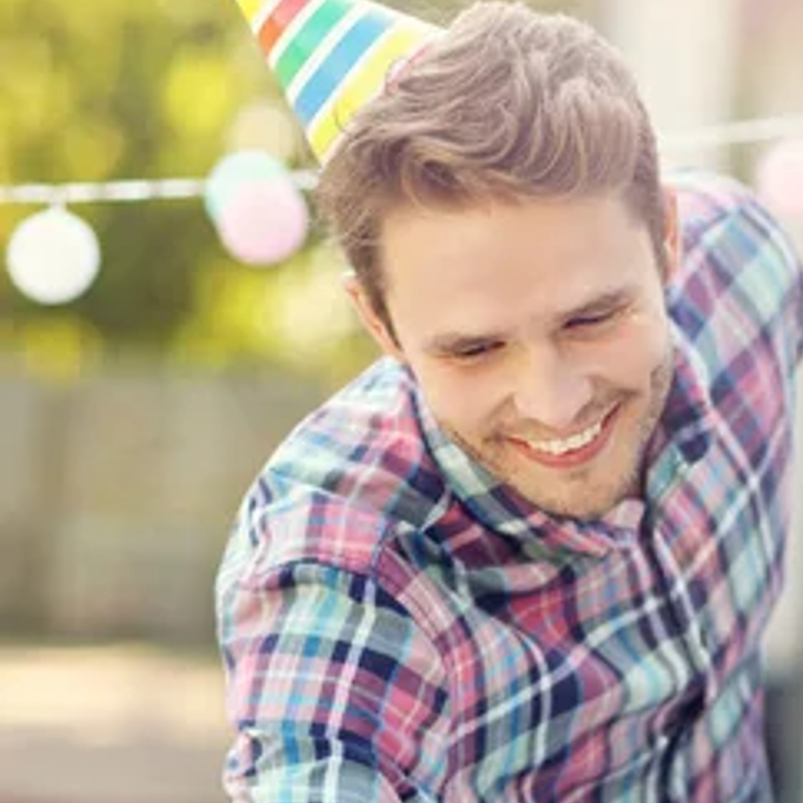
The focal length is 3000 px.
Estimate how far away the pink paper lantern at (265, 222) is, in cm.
318.2
